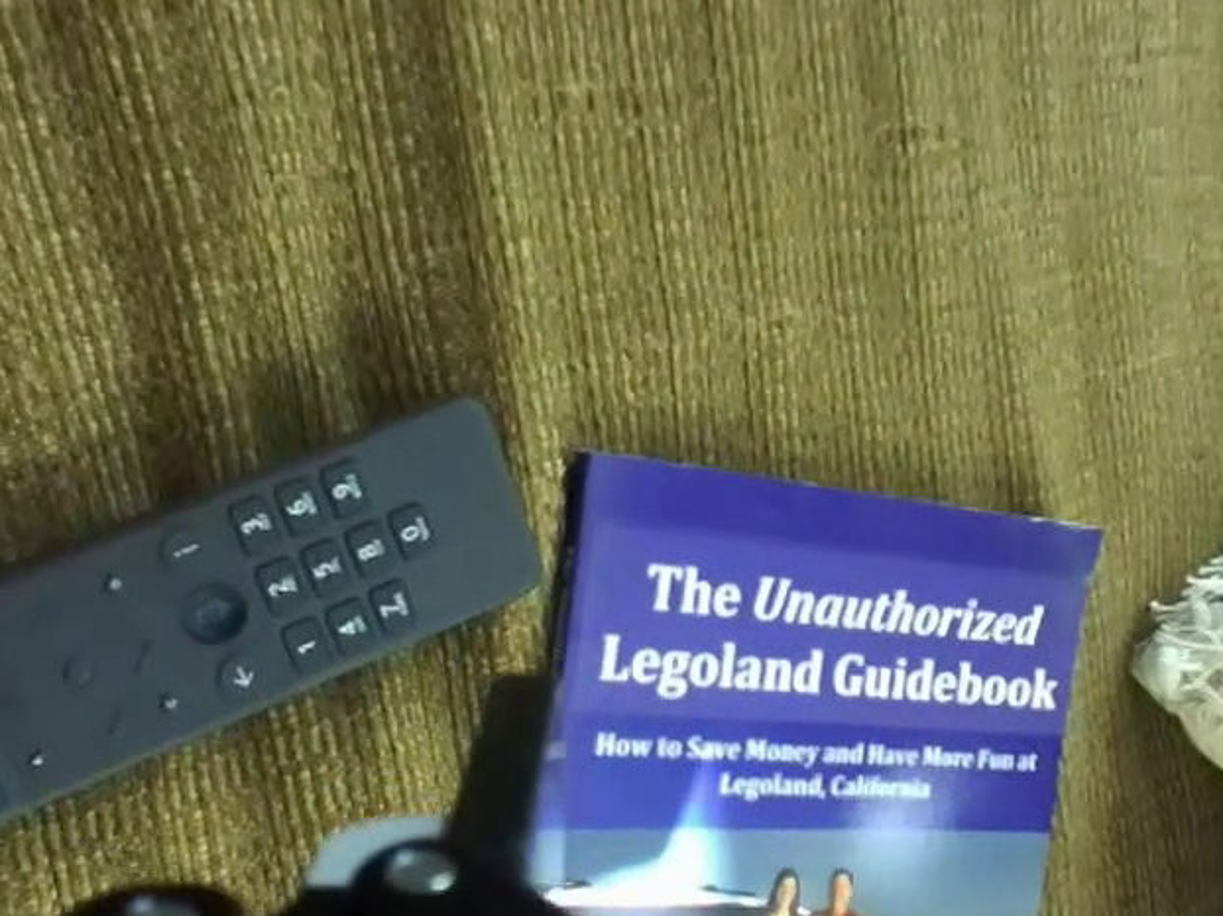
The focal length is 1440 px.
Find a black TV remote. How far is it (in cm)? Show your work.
Location: (50, 685)
Edges: (8, 575), (86, 785)
Size in pixels = √((86 − 8)² + (785 − 575)²) = 224 px
True size ≈ 4.3 cm
Depth = focal length × true size ÷ size in pixels = 1440 × 4.3 ÷ 224 = 27.6 cm
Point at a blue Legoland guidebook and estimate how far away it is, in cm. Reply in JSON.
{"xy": [809, 755], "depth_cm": 36.5}
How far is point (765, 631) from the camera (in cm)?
35.5
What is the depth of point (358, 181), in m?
0.30
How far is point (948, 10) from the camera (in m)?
0.37
